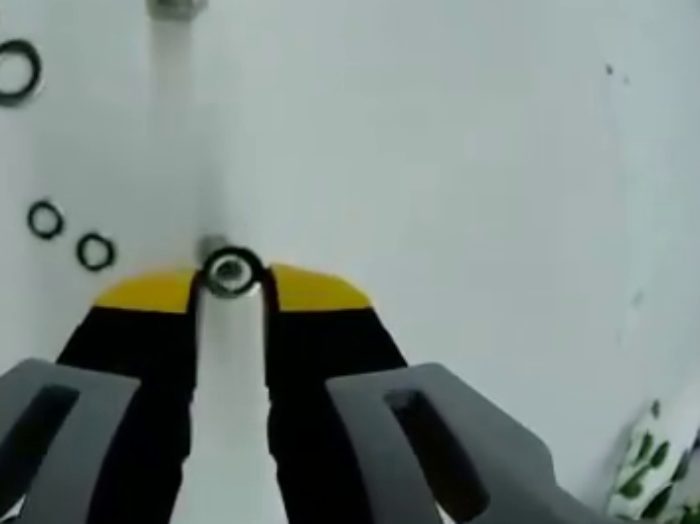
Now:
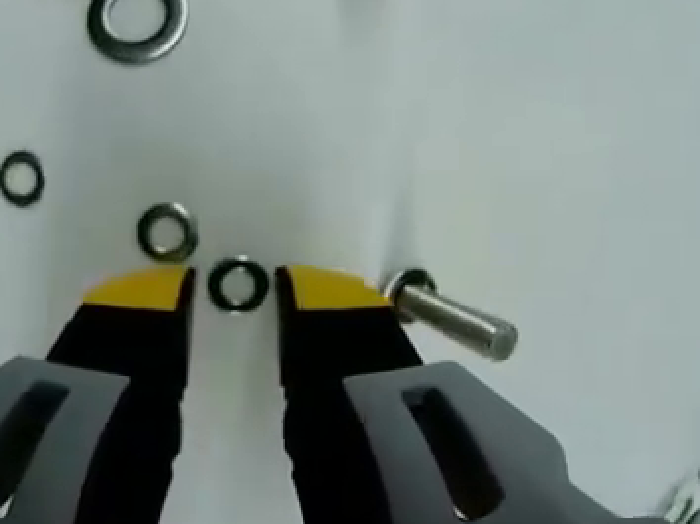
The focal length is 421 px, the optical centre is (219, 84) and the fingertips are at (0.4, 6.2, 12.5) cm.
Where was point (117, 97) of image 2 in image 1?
[7, 131]
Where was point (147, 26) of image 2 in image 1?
[21, 81]
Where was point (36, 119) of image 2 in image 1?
out of view
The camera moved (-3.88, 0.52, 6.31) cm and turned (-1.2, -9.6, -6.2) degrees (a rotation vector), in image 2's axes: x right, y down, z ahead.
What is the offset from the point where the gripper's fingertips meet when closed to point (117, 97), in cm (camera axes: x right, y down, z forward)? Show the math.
Match in image 1: (7, 131)
Lens distortion: too large to triangulate
Estimated depth: about 13.4 cm
Right of the camera = (x - centre x) * depth / focal length = (117 - 219) * 13.4 / 421 = -3.2 cm
Down from the camera = (y - centre y) * depth / focal length = (97 - 84) * 13.4 / 421 = 0.4 cm
Offset = (right, down, depth) - fingertips = (-3.2, 0.4, 13.4) - (0.4, 6.2, 12.5) = (-3.6, -5.8, 0.9) cm
Would the fingertips close on that exact spot? no
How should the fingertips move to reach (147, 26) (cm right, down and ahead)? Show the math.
Match in image 1: (21, 81)
Lens distortion: too large to triangulate
Estimated depth: about 14.0 cm
Right of the camera = (x - centre x) * depth / focal length = (147 - 219) * 14.0 / 421 = -2.4 cm
Down from the camera = (y - centre y) * depth / focal length = (26 - 84) * 14.0 / 421 = -1.9 cm
Offset = (right, down, depth) - fingertips = (-2.4, -1.9, 14.0) - (0.4, 6.2, 12.5) = (-2.8, -8.1, 1.5) cm
Would the fingertips close on that exact spot? no
